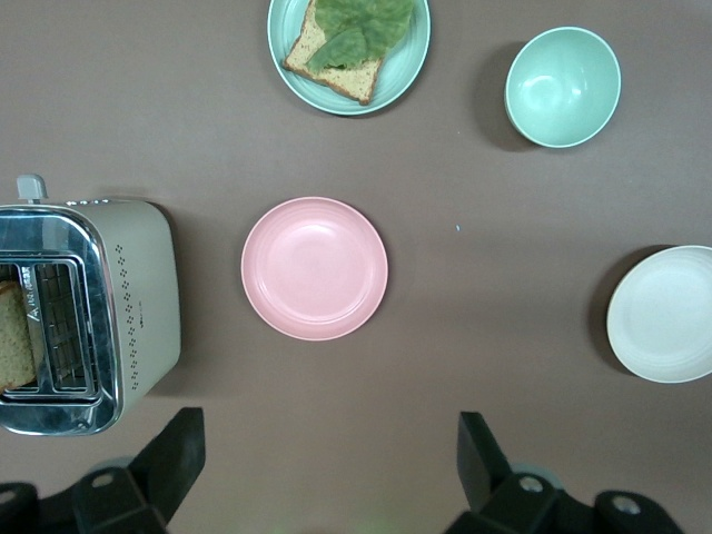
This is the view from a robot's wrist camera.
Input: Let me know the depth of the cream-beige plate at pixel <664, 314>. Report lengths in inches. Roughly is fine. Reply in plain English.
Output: Roughly 23in from the viewpoint.
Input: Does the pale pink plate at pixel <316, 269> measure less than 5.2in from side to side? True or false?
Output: False.
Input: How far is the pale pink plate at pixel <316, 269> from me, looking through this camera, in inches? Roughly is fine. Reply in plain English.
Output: Roughly 24in from the viewpoint.
